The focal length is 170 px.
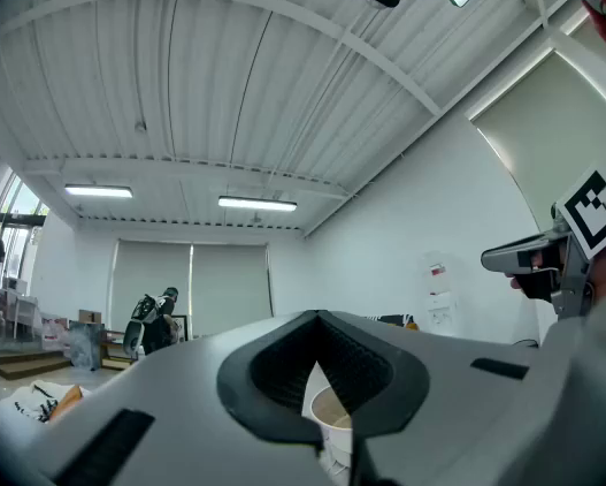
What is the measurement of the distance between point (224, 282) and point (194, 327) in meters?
1.129

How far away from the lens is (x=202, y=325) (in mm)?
3235

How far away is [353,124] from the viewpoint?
174.1cm

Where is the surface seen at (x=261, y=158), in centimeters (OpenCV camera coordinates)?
(-57.6, -113.5, 215.9)

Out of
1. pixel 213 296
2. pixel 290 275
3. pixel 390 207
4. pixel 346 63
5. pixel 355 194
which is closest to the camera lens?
pixel 346 63

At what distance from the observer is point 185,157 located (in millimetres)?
1886

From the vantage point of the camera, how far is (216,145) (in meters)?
1.821

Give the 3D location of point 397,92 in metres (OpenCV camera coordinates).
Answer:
(1.000, -1.592, 1.296)

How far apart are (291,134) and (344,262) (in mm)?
2398

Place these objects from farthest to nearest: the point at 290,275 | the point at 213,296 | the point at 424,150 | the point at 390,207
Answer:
the point at 290,275
the point at 213,296
the point at 390,207
the point at 424,150

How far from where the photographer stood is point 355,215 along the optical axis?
2.950 meters

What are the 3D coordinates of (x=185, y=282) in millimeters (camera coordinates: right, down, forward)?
(-2457, 874, 3307)

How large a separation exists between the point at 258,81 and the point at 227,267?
3.495 metres

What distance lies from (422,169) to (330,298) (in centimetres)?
298.3

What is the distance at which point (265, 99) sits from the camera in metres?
1.351

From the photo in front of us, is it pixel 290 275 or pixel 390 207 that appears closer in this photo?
pixel 390 207

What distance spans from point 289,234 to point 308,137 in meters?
2.714

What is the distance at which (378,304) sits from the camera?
8.393 ft

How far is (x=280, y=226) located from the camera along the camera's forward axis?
4196mm

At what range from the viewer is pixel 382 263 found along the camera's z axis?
2.487 metres

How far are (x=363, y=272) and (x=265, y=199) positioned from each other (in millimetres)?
1975

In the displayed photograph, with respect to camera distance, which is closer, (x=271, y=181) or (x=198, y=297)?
(x=271, y=181)
